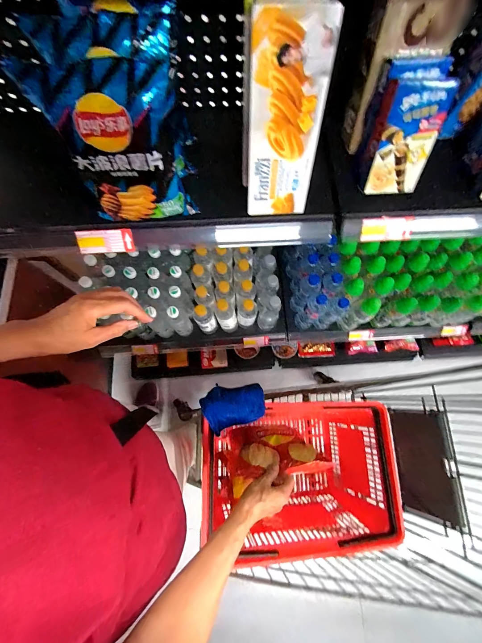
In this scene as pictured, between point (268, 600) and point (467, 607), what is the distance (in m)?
1.192

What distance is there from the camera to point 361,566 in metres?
0.657

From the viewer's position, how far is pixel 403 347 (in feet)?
4.195

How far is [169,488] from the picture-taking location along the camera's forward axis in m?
0.435

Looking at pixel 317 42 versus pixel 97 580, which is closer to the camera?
pixel 97 580

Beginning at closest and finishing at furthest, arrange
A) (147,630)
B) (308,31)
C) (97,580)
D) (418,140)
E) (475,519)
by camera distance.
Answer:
(97,580), (308,31), (147,630), (418,140), (475,519)

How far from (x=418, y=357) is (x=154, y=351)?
120.5cm

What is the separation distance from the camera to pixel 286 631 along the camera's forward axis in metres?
1.256

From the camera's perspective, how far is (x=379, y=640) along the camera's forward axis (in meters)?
1.267

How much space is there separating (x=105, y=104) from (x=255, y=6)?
185 millimetres

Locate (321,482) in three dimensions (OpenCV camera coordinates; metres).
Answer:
(0.267, 0.534, 0.911)

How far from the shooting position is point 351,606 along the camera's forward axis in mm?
1300

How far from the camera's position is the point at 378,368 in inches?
52.56

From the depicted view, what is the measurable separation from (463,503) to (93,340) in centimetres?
86.6

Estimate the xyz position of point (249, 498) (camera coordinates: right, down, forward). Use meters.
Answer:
(0.015, 0.315, 0.488)

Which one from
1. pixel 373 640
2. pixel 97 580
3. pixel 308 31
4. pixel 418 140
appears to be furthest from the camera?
pixel 373 640

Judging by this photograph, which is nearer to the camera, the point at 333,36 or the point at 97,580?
the point at 97,580

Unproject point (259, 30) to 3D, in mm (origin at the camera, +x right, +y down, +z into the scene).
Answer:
(19, -306, 288)

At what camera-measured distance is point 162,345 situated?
1013mm

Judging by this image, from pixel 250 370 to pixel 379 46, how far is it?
1.170 meters

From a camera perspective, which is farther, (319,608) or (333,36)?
(319,608)

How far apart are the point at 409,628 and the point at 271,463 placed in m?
1.486

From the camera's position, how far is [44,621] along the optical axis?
0.589ft
